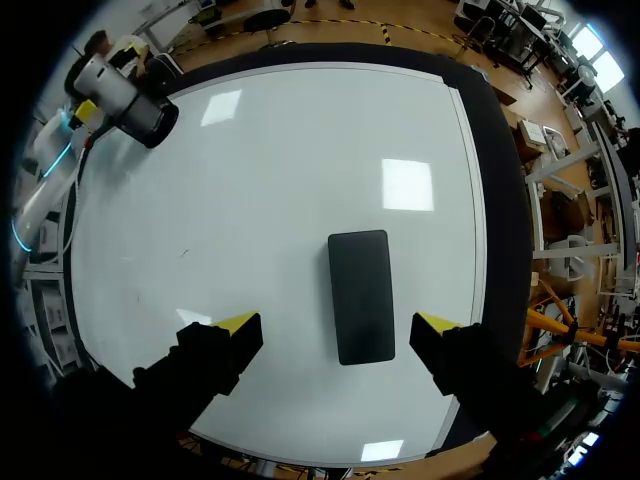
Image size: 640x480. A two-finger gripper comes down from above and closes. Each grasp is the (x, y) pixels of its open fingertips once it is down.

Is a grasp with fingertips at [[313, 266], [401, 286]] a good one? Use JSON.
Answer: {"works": true}

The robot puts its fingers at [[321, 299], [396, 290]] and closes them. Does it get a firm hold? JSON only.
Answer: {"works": true}

